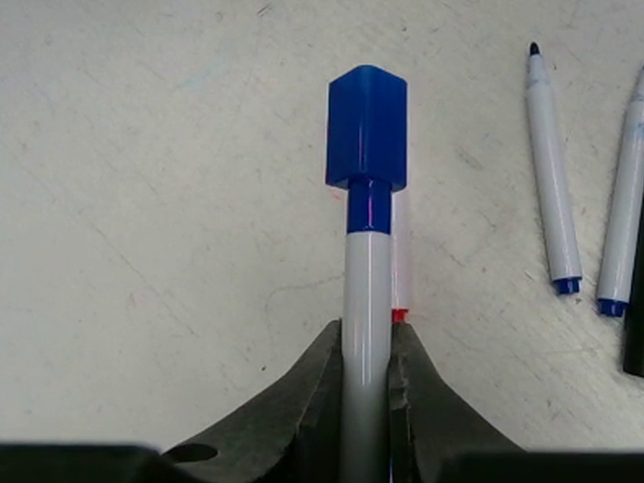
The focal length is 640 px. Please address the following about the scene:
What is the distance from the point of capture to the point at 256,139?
0.251 meters

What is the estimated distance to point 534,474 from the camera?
0.032 metres

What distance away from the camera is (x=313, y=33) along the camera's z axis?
251mm

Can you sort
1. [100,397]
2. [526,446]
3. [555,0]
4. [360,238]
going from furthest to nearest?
[100,397] → [555,0] → [526,446] → [360,238]

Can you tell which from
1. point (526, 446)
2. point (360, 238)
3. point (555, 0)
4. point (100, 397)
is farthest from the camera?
point (100, 397)

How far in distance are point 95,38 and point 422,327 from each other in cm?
18.5

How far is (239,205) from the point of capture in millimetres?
248

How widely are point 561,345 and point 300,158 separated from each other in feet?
0.382

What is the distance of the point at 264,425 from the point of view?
0.288 feet

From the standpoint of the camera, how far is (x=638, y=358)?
0.185 m

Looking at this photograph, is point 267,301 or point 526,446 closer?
point 526,446

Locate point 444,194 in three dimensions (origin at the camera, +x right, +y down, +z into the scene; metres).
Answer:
(0.044, -0.017, 0.223)

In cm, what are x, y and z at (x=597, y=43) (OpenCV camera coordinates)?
(9.6, -6.9, 21.5)

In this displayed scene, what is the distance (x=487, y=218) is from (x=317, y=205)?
0.204 ft

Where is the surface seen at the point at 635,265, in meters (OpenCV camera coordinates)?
(0.100, 0.008, 0.192)

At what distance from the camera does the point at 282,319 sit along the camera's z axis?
0.235m

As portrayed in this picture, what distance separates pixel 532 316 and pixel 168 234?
14.1cm

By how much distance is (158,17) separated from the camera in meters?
0.275

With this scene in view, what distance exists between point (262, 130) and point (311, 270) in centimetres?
5.8

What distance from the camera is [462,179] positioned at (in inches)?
8.74

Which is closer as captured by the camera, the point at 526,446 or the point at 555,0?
the point at 526,446

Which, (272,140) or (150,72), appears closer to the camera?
(272,140)

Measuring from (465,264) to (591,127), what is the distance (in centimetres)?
6.4
